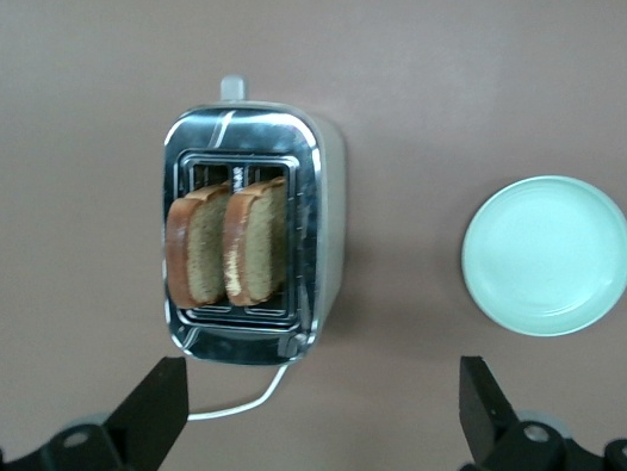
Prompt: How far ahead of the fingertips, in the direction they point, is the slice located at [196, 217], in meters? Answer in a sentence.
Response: To be level with the slice located at [196, 217], the gripper must still advance 0.234 m.

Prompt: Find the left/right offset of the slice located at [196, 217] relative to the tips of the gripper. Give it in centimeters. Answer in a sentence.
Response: Lining my fingers up with the slice located at [196, 217] takes a sideways move of 12.6 cm left.

